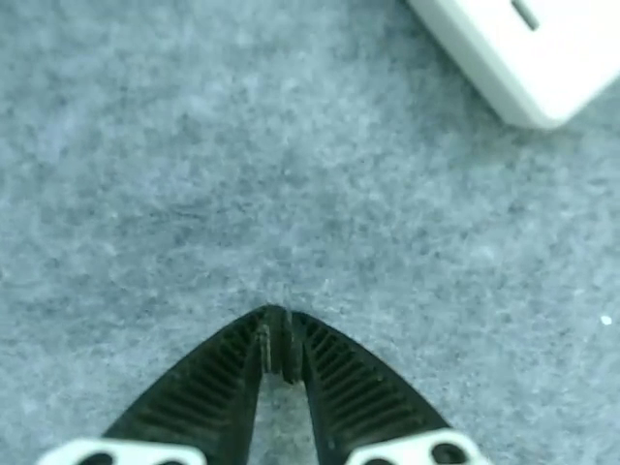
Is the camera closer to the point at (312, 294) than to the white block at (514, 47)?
no
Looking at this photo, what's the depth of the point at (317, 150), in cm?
11.8 centimeters or so.
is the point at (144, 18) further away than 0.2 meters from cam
no
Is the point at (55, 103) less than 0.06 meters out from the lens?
no
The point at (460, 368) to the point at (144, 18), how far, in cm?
Straight line: 13.1 centimeters.
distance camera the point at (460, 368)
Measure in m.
Estimated at 0.133 meters.
